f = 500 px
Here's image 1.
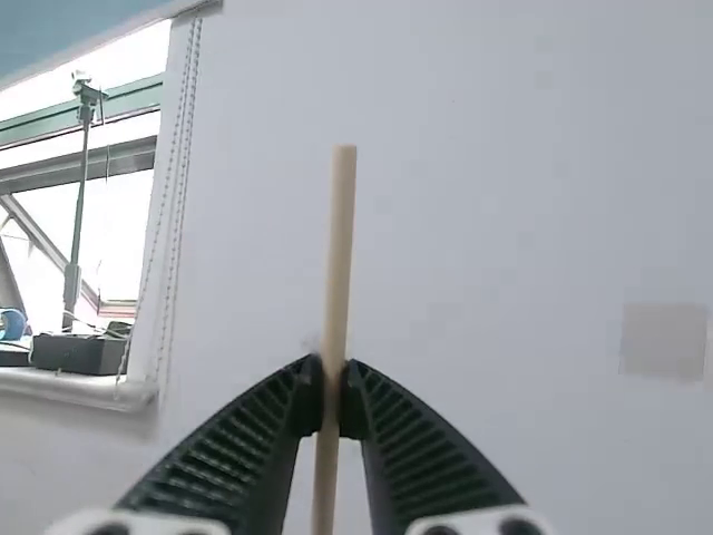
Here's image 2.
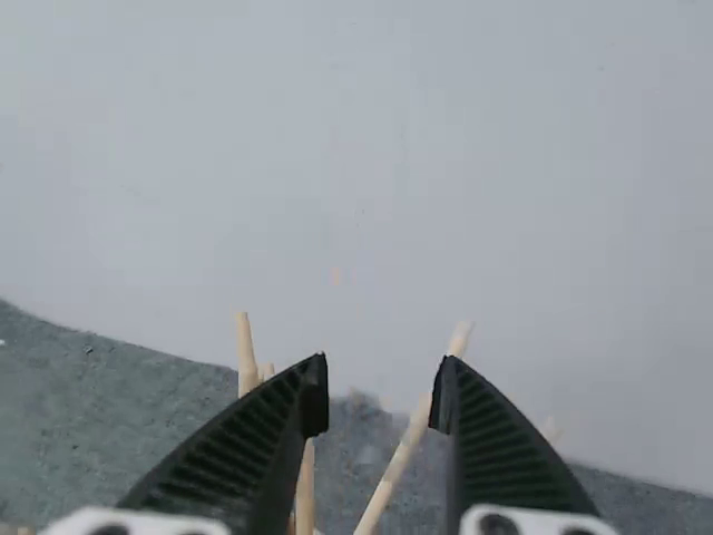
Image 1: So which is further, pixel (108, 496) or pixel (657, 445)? pixel (108, 496)
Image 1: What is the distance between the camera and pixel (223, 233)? 540 mm
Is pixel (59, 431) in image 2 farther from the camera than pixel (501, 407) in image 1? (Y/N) Y
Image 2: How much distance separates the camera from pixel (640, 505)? 395 mm
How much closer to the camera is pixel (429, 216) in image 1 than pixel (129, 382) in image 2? 80 mm
